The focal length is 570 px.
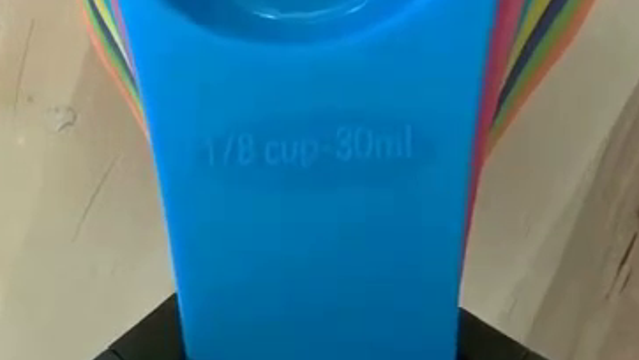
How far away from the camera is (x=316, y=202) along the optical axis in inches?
2.51

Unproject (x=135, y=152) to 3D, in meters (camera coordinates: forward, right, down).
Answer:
(0.155, -0.052, -0.008)

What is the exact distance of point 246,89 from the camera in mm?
61

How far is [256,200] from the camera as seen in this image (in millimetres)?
64

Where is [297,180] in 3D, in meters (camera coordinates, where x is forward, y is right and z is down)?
(0.063, -0.003, 0.000)

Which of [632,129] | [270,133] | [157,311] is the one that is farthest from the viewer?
[632,129]

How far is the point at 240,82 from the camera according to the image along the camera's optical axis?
61mm

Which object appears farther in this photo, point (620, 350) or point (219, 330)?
point (620, 350)

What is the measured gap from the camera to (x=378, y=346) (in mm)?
69

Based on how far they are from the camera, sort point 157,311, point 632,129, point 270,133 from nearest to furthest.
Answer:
point 270,133 < point 157,311 < point 632,129

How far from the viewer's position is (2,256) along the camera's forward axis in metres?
0.160

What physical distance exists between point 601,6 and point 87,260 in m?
0.153

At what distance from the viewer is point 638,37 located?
15.3cm

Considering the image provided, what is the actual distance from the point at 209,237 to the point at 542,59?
5.2cm

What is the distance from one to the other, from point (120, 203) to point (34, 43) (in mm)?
50

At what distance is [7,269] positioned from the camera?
16.1cm

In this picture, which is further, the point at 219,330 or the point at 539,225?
the point at 539,225

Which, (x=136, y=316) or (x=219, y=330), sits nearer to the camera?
(x=219, y=330)

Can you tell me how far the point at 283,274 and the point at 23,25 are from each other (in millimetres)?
125

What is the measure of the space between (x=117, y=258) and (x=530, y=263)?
0.381ft

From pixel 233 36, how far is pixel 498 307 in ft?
0.426

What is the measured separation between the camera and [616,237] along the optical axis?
162 mm

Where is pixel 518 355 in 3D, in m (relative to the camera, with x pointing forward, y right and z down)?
(0.076, 0.025, 0.023)
